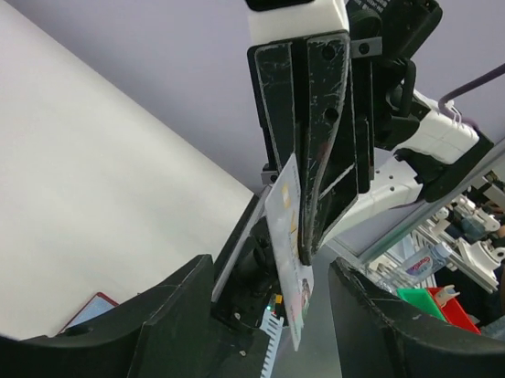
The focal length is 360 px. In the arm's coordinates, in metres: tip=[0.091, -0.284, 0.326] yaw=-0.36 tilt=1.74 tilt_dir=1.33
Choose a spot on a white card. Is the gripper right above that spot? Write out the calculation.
White card: at (283, 201)
Where the gripper would land: (268, 265)
Error right in the picture ≈ -0.004 m
Error up in the picture ≈ 0.022 m
Picture right, in the arm's axes = (cos(yaw), sin(yaw)) = (cos(-0.36), sin(-0.36)) = (0.936, -0.352)
Picture up, in the arm's axes = (-sin(yaw), cos(yaw)) = (0.352, 0.936)
Move = error right · picture right + error up · picture up = -0.004 · (0.936, -0.352) + 0.022 · (0.352, 0.936) = (0.004, 0.022) m
Goal = tip + move = (0.091, -0.284) + (0.004, 0.022) = (0.095, -0.262) m
Distance to move = √(0.004² + 0.022²) = 0.022 m
Lined up (within 0.02 m)? 0.022 ≥ 0.02, so no
